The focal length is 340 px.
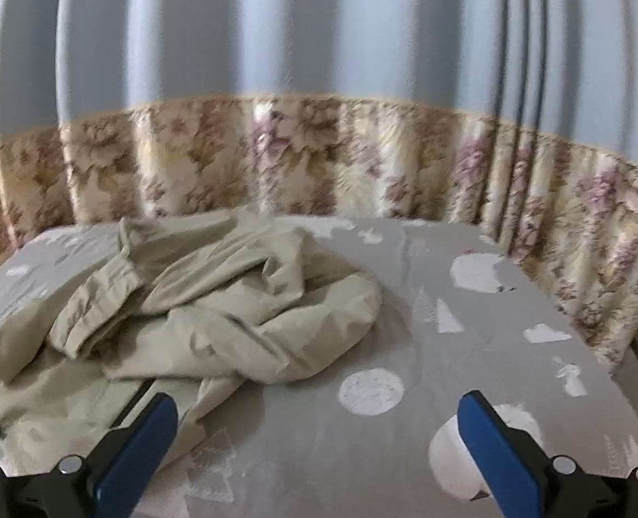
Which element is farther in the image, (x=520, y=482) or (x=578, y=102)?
(x=578, y=102)

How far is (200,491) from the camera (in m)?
0.19

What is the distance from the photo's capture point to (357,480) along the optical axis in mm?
208

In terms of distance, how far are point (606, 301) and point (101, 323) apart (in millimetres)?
1029

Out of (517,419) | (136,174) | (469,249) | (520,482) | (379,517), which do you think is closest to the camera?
(520,482)

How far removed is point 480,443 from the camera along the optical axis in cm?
8.8

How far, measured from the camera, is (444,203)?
0.75 meters

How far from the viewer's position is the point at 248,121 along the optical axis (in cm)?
68.5

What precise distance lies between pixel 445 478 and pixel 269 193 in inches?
24.85

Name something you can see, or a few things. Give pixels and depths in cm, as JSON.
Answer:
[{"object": "grey patterned bedsheet", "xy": [371, 511], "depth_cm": 18.5}, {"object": "jacket", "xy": [205, 329], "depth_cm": 26.9}]

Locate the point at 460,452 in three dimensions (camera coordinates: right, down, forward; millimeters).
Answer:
(115, 153, 225)

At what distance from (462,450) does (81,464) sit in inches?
10.46

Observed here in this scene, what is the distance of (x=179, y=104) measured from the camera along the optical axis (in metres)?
0.60

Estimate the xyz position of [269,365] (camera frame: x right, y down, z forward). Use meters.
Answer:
(-0.040, 0.085, 0.262)

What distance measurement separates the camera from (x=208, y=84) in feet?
2.06

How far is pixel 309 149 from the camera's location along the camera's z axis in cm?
71.4

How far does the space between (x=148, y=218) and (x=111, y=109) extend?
0.28m

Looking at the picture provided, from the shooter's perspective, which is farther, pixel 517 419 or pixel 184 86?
pixel 184 86
